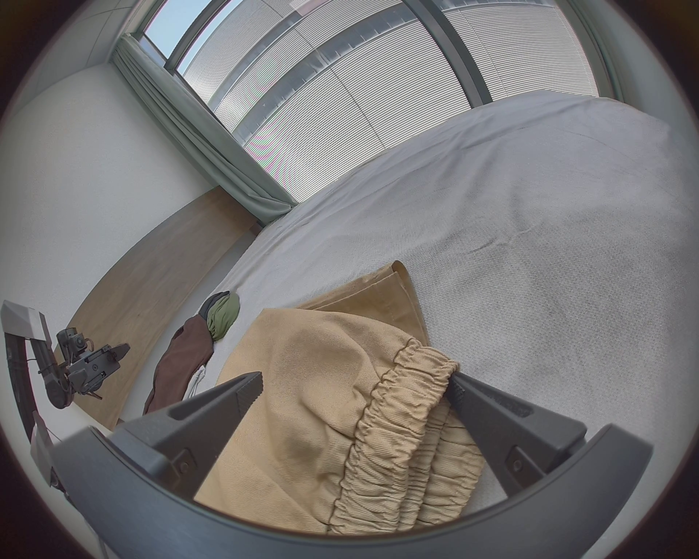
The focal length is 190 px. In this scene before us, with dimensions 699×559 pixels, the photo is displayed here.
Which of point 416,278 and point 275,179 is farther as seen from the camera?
point 275,179

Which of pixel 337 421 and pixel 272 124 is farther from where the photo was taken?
pixel 272 124

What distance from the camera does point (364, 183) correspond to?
52.5cm

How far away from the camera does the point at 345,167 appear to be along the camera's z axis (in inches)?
42.24

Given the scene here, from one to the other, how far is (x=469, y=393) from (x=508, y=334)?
0.05m

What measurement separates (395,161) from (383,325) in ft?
1.91

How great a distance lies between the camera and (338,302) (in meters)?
0.18

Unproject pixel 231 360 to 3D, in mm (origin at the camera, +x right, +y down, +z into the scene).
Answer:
(-129, 89, 180)

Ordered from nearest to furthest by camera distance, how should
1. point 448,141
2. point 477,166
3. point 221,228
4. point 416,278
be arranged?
point 416,278, point 477,166, point 448,141, point 221,228

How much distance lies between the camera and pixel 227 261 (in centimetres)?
102.2

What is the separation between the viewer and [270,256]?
553 mm

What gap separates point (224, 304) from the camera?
1.418 feet

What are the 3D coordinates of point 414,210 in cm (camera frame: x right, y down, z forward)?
(9.0, -9.4, 23.9)

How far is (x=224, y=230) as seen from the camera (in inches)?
41.71

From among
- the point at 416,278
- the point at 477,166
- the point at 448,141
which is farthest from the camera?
the point at 448,141

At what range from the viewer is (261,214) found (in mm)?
1171

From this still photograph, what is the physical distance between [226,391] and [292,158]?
1312mm

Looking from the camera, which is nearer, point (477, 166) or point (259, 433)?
point (259, 433)

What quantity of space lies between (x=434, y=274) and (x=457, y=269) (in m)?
0.02

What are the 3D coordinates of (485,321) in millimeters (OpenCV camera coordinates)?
(85, 25, 99)

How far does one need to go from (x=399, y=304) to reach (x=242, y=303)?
42.5 cm

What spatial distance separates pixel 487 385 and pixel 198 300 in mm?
1132

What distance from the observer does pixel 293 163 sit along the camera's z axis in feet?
3.50
